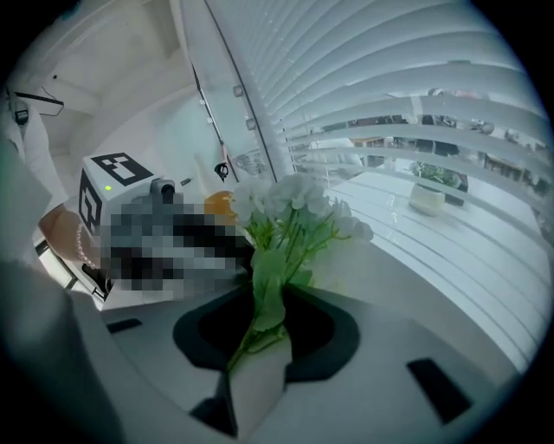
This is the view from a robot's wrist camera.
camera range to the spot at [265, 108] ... 0.267 metres.
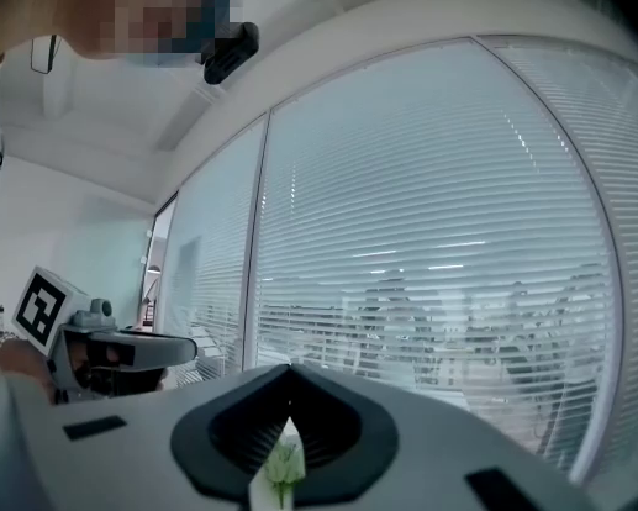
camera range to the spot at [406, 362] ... 0.369 metres.
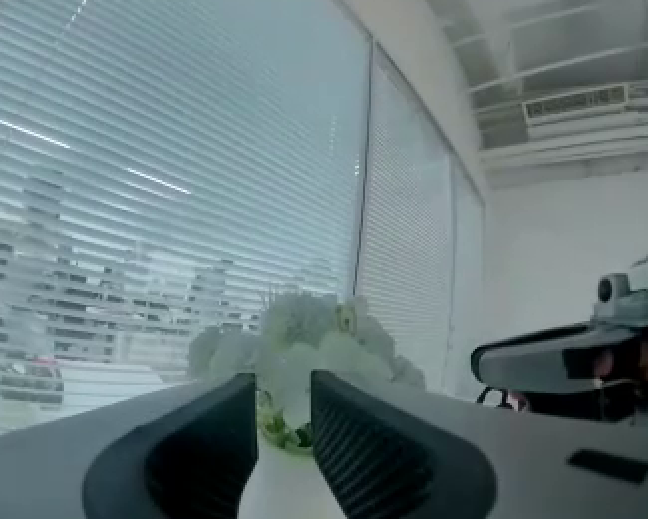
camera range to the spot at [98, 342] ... 0.417 metres.
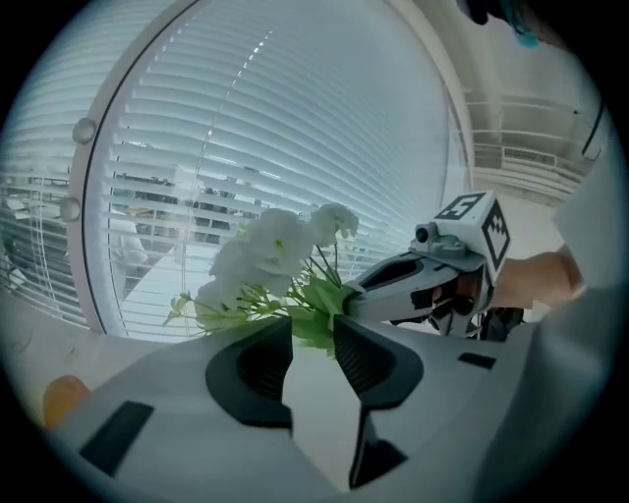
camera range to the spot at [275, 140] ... 0.194 metres.
